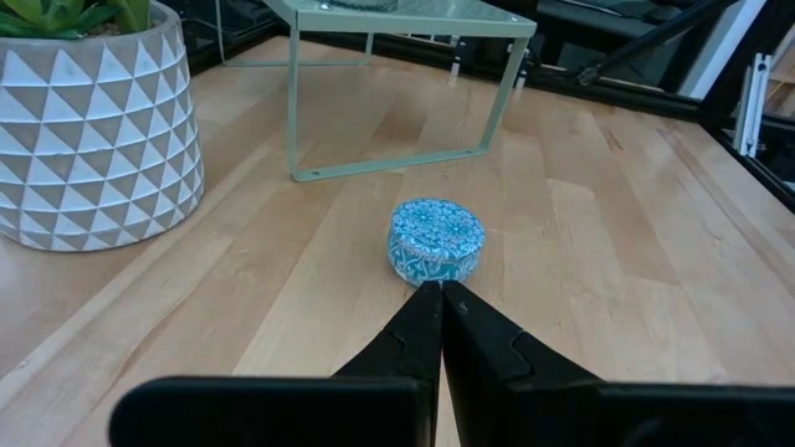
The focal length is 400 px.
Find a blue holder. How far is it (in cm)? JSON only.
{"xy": [434, 242], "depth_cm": 24.8}
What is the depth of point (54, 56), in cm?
18.3
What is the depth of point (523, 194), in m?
0.39
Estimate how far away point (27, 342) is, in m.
0.20
